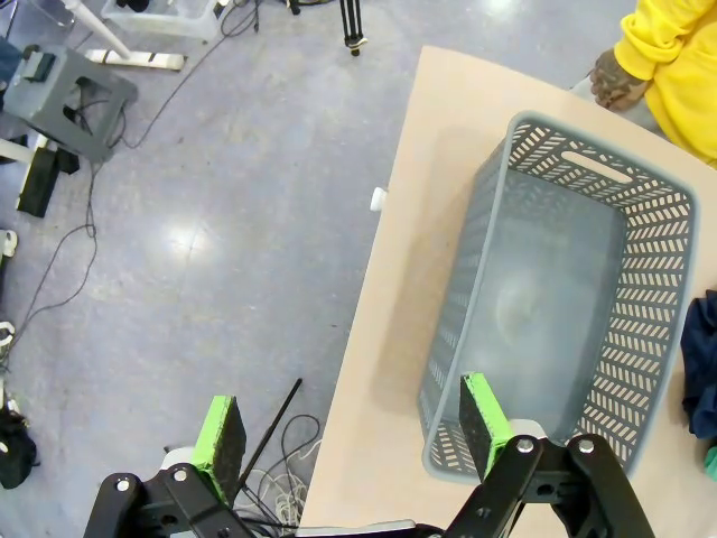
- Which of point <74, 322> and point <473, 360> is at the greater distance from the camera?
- Point <74, 322>.
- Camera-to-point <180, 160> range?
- 1.311 meters.
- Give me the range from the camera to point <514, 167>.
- 0.400 meters.
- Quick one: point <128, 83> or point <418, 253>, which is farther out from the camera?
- Point <128, 83>.
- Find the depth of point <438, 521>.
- 0.420 meters.
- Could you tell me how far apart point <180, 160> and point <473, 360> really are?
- 1.266 meters.
